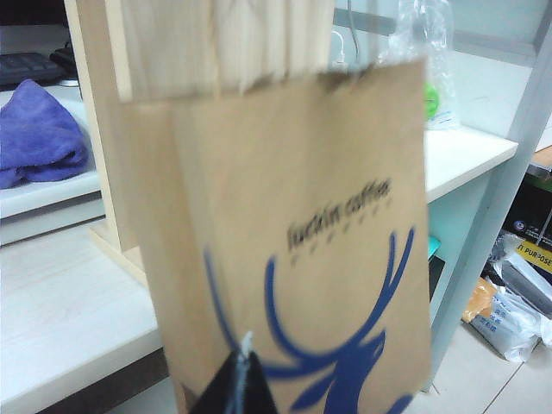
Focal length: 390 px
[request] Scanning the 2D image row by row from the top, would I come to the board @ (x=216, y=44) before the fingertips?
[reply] Yes.
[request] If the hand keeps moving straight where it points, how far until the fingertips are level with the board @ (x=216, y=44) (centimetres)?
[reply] 21.8 cm along the approach axis.
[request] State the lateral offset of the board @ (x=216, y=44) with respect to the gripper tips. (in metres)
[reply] It comes to 0.037 m to the left.
